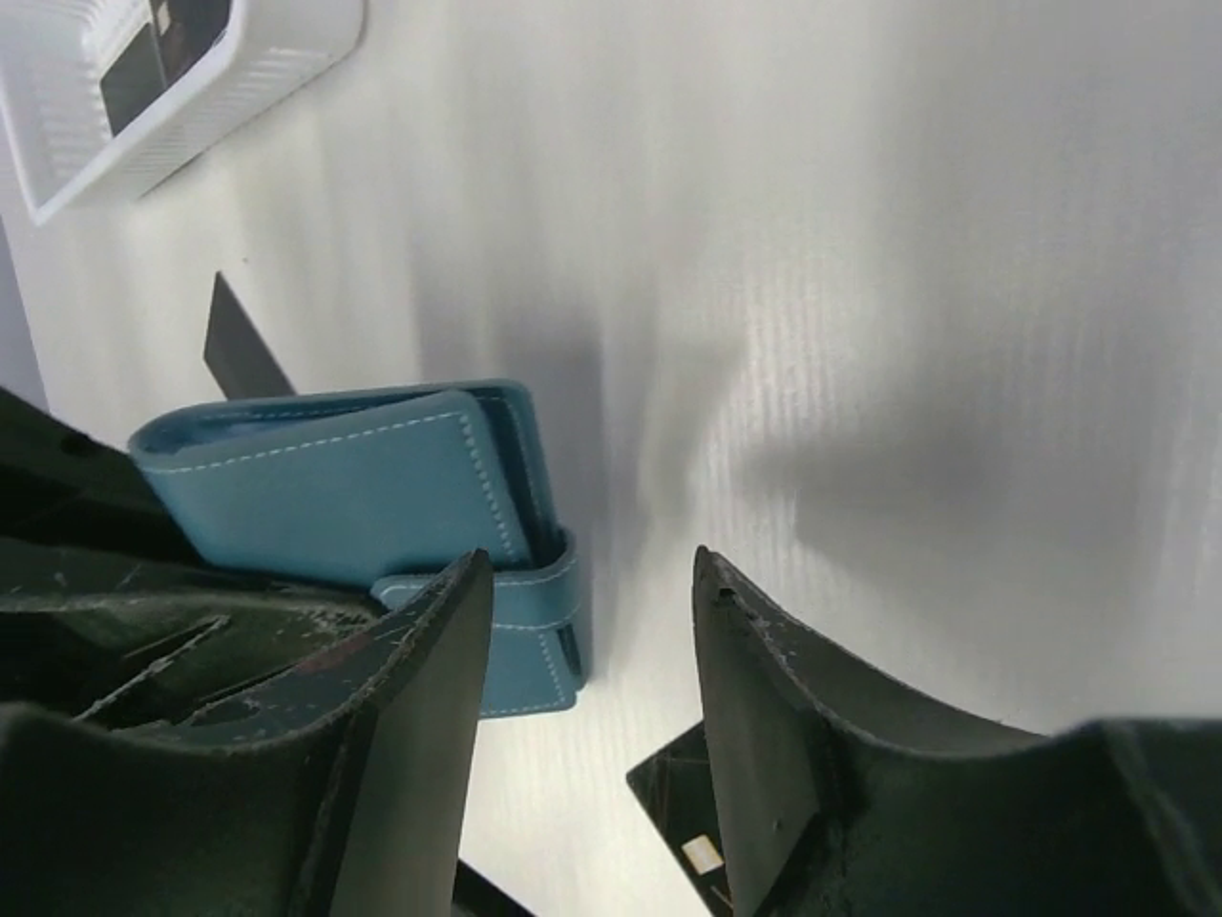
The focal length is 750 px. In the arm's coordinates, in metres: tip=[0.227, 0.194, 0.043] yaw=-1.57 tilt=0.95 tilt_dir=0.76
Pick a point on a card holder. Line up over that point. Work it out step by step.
Card holder: pixel (350, 488)
Where the gripper would land: (694, 527)
Gap right in the image ≈ -0.037 m
Gap up in the image ≈ 0.014 m
Image right, in the arm's axes = (cos(yaw), sin(yaw)) = (cos(-1.57), sin(-1.57)) = (0.001, -1.000)
Image up, in the arm's axes = (-sin(yaw), cos(yaw)) = (1.000, 0.001)
Move = gap right × image right + gap up × image up = -0.037 × (0.001, -1.000) + 0.014 × (1.000, 0.001) = (0.014, 0.037) m
New position = tip + move = (0.227, 0.194) + (0.014, 0.037) = (0.241, 0.231) m
Distance to move = √(0.014² + 0.037²) = 0.040 m
Lined up before the move (within 0.02 m)? 0.040 ≥ 0.02, so no
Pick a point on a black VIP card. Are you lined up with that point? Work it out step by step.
Black VIP card: pixel (673, 784)
Where the gripper would land: (694, 527)
Gap right in the image ≈ -0.006 m
Gap up in the image ≈ -0.074 m
Image right, in the arm's axes = (cos(yaw), sin(yaw)) = (cos(-1.57), sin(-1.57)) = (0.001, -1.000)
Image up, in the arm's axes = (-sin(yaw), cos(yaw)) = (1.000, 0.001)
Move = gap right × image right + gap up × image up = -0.006 × (0.001, -1.000) + (-0.074) × (1.000, 0.001) = (-0.074, 0.006) m
New position = tip + move = (0.227, 0.194) + (-0.074, 0.006) = (0.153, 0.200) m
Distance to move = √((-0.074)² + 0.006²) = 0.074 m
Lined up (within 0.02 m)? 0.074 ≥ 0.02, so no
